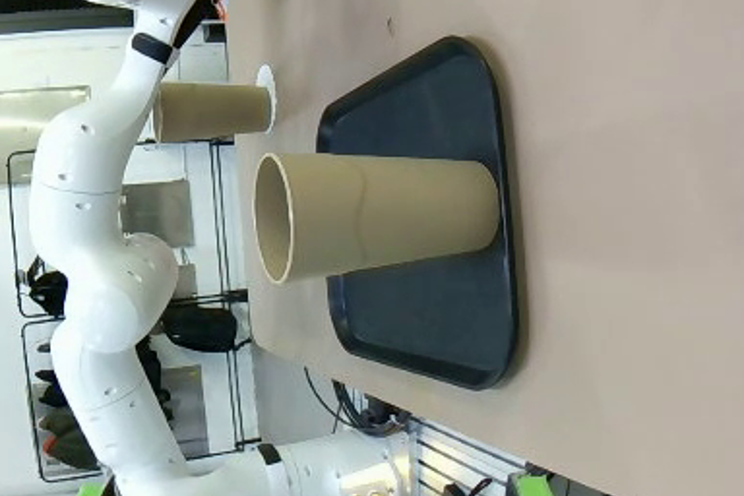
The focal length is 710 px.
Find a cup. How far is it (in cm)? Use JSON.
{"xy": [336, 214], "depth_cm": 42.9}
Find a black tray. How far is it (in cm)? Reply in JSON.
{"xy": [438, 316], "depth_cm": 58.2}
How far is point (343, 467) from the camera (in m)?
0.98
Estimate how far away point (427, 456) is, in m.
0.93
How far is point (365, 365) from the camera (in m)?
0.74
